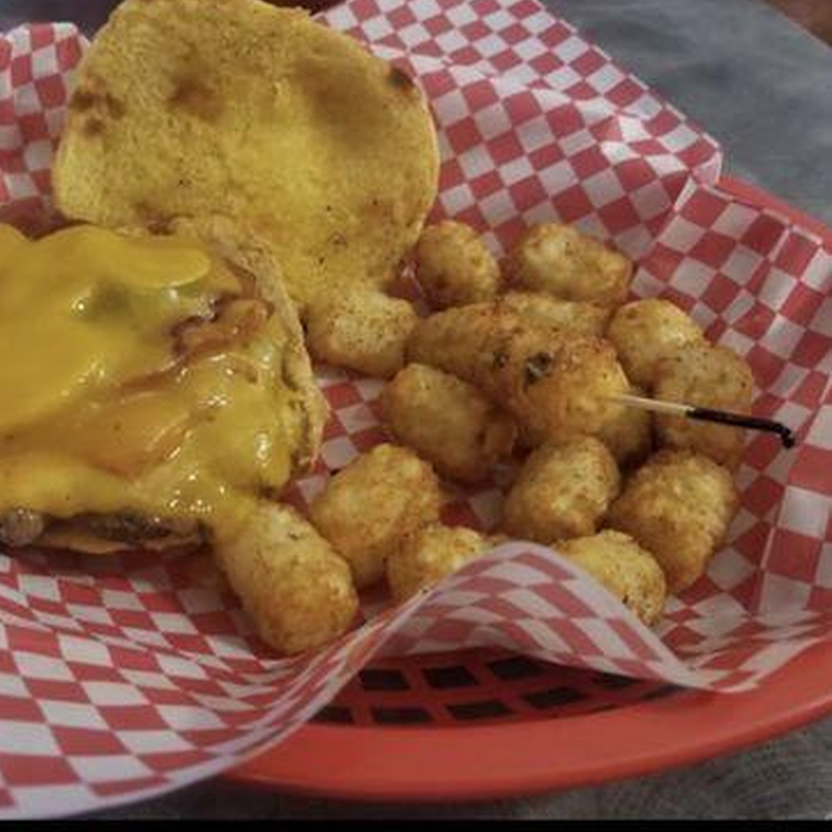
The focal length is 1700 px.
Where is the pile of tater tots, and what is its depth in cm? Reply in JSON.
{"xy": [531, 416], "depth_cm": 48.9}
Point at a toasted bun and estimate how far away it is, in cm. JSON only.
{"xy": [252, 134], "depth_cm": 54.9}
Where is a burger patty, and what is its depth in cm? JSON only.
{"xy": [86, 522], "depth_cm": 45.7}
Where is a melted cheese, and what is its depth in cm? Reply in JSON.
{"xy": [81, 383], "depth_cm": 46.1}
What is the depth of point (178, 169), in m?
0.552
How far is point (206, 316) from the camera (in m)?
0.489
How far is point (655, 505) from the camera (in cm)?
46.8
